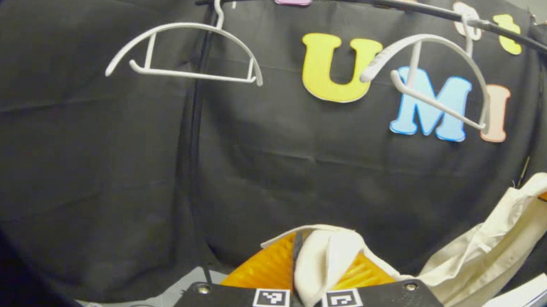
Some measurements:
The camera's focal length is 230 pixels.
Of the pair pixel (129, 130) and pixel (286, 74), the one farther out is pixel (286, 74).
Looking at pixel (297, 212) and pixel (395, 143), the one further back is pixel (297, 212).
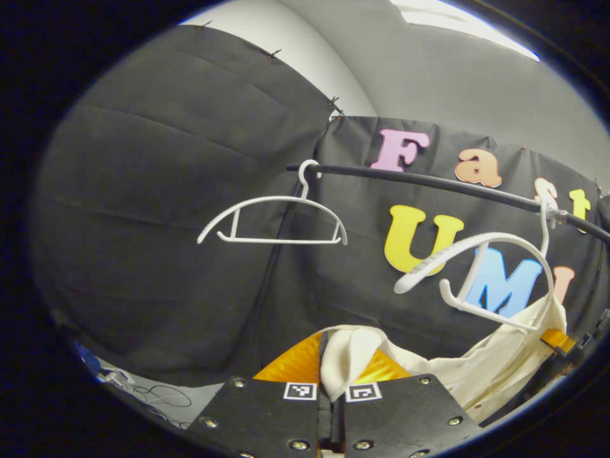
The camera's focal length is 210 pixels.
Of the pair pixel (378, 274) and pixel (253, 274), the one farther out is pixel (253, 274).
Looking at pixel (377, 323) and pixel (344, 92), the one further back is pixel (344, 92).
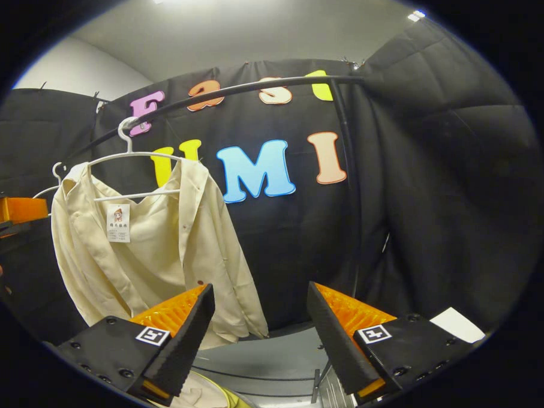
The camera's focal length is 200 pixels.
Of the pair pixel (185, 171) and pixel (398, 167), the one farther out is pixel (398, 167).
Looking at pixel (128, 291) and pixel (297, 335), the one further back is pixel (297, 335).
